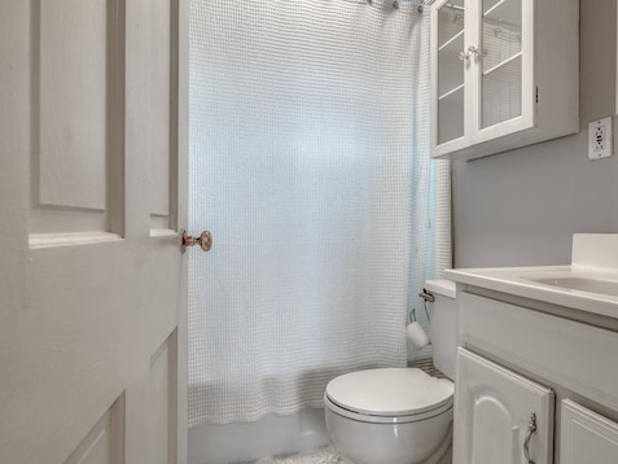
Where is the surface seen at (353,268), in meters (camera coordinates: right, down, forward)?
(0.19, 0.16, 1.60)

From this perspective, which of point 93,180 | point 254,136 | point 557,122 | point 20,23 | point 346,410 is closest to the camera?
point 20,23

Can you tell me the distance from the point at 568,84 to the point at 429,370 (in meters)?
1.27

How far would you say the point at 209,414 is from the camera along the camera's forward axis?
1.48 meters

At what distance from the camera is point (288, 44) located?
1.53 m

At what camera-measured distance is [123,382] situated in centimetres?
46

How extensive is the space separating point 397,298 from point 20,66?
4.96ft

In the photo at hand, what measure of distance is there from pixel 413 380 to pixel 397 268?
46cm

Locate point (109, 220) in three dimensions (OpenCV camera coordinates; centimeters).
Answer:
(-21, -1, 43)

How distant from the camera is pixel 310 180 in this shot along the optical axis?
1.56 metres

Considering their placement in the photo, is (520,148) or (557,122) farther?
(520,148)

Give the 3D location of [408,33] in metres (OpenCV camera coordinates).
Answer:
(0.45, -0.89, 1.64)

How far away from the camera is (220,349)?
1.49 m

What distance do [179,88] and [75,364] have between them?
572 millimetres

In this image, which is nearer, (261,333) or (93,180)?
(93,180)

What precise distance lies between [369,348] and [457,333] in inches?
30.4

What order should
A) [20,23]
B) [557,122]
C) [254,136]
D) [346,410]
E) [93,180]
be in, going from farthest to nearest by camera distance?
[254,136], [346,410], [557,122], [93,180], [20,23]

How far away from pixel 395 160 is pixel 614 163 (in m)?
0.84

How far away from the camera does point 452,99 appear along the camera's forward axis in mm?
1362

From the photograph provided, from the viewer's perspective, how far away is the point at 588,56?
3.19ft

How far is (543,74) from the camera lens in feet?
3.20

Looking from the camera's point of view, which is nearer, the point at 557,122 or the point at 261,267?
the point at 557,122

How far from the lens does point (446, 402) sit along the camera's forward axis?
117cm
